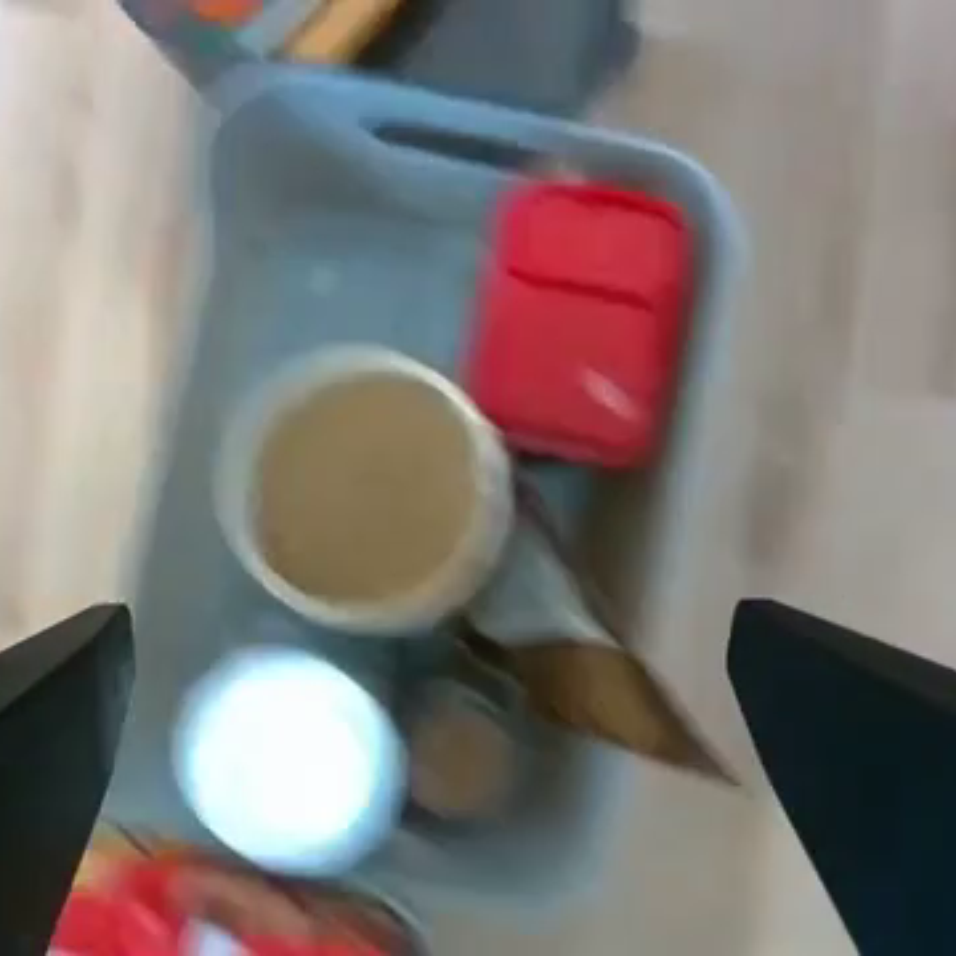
Rotate the picture 90 degrees clockwise: which edge, top or bottom, is the white round lid now closer to? -> Top
If the brown packet seen at (593,683) tows the white round lid behind it, which way is the pair heading in the image, right or left? -> Right
Cropping away the lower part of the picture bit by bit, which of the brown packet seen at (593,683) or the tan round cup is the last to remain? -> The tan round cup
To drag a selection box from the center of the tan round cup to the center of the white round lid in top-origin pixel coordinates, would the y displacement be negative or positive? -> Positive
If the brown packet seen at (593,683) is pushed straight away from the tan round cup, which way does the brown packet seen at (593,683) slide in the image, right or left? -> Right
